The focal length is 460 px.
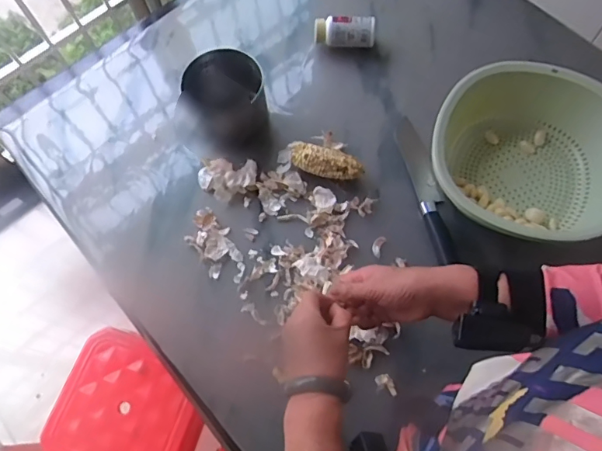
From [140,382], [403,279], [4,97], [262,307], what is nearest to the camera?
[403,279]

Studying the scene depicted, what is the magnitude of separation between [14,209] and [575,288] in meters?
2.03

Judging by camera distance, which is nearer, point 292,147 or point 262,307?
point 262,307

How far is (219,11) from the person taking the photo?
1.85m

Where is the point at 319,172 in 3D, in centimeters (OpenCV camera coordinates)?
(3.0, -8.5, 74.8)

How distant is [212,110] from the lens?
791 millimetres

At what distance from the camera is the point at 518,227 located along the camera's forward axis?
614 mm

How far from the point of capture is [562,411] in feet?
0.84

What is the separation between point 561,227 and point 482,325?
12.99 inches

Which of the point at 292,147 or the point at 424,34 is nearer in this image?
the point at 292,147

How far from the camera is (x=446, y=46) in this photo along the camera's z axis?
0.86 m

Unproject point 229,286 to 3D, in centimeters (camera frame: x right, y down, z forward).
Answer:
(-11.0, 9.4, 70.2)

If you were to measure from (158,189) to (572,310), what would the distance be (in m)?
0.62

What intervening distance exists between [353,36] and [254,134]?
25.3 cm

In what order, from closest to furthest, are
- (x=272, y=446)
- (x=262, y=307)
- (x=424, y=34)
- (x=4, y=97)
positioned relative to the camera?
(x=272, y=446)
(x=262, y=307)
(x=424, y=34)
(x=4, y=97)

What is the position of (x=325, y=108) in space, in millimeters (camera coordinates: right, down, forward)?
(42, -204, 808)

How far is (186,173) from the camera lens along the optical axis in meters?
0.79

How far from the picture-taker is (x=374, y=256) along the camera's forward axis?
0.71 metres

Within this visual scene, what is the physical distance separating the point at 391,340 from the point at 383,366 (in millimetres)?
39

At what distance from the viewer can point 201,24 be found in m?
1.82

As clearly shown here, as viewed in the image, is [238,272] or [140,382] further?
[140,382]

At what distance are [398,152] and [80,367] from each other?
2.722ft

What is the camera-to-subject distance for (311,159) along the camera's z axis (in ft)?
2.42
